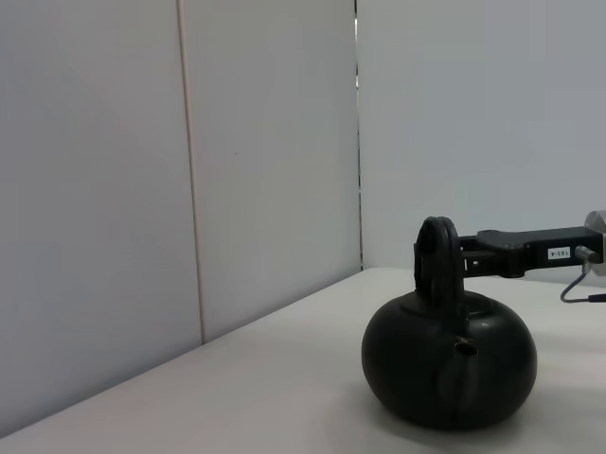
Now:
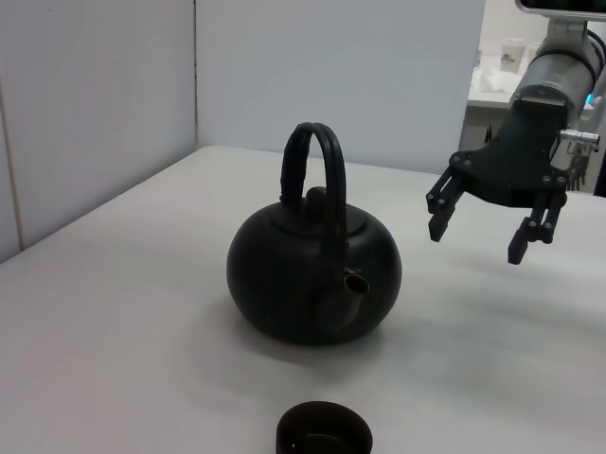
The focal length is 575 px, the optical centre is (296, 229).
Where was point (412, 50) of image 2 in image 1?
[567, 166]
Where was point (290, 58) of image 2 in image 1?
[444, 183]
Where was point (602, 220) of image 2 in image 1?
out of view
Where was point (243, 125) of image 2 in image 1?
[403, 247]
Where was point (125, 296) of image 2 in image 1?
[278, 381]
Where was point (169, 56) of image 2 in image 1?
[334, 189]
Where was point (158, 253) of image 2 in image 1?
[312, 350]
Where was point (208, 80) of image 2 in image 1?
[370, 209]
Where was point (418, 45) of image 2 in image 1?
[573, 161]
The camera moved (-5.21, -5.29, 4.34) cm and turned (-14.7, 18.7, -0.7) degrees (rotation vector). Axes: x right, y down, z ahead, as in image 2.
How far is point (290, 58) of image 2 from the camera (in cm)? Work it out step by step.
In image 1: (444, 183)
Lens distortion: small
Without the rotation = (444, 183) rotated by (14.7, -18.7, 0.7) degrees = (256, 31)
Disparity in x = 256 - 290 = -34 px
Pixels from centre = 256 - 296 = -40 px
Depth = (focal length * move right - pixels from centre * move ahead) / disparity = (575 * (-5.21) - (-40) * 4.34) / (-34) = (-2995.75 - (-173.6)) / (-34) = -2822.15 / (-34) = 83.0 cm
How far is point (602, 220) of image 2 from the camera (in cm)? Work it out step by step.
In image 1: out of view, so can't triangulate
Depth ≈ 69.7 cm
